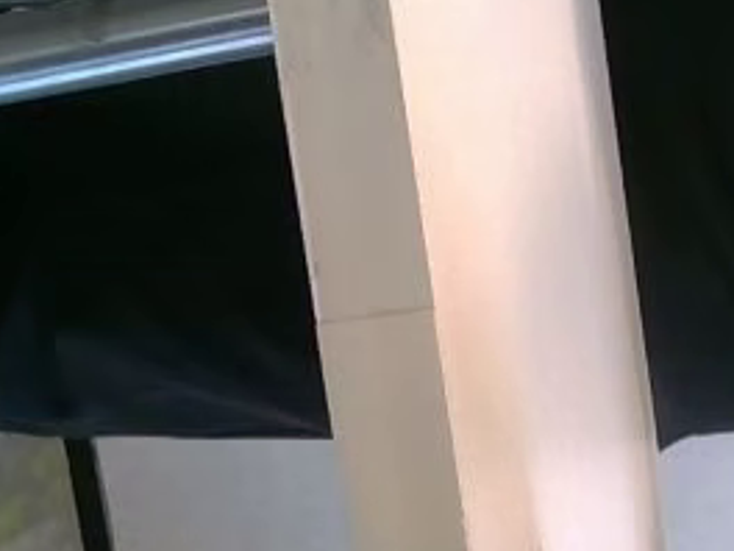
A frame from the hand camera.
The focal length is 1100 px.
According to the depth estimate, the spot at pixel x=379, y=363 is 124 mm from the camera.
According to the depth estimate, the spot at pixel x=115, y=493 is 1454 mm from the camera.
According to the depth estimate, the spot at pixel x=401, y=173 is 122 mm from the camera.
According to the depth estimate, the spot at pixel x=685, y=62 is 508 mm from the camera.
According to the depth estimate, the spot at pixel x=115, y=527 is 1459 mm from the camera.
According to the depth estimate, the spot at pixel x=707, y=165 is 507 mm from the camera.
